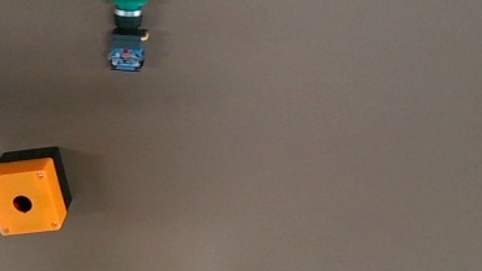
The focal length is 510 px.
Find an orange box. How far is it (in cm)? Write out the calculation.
Location: (26, 186)
Edge pixels: (17, 151), (38, 231)
Span in the image = √((38 − 17)² + (231 − 151)²) = 83 px
Physical span ≈ 9.9 cm
Depth = focal length × physical span / span in the image = 510 × 9.9 / 83 = 60.8 cm
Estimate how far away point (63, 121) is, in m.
0.597
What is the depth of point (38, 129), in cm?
60.2
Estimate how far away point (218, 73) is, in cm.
56.7
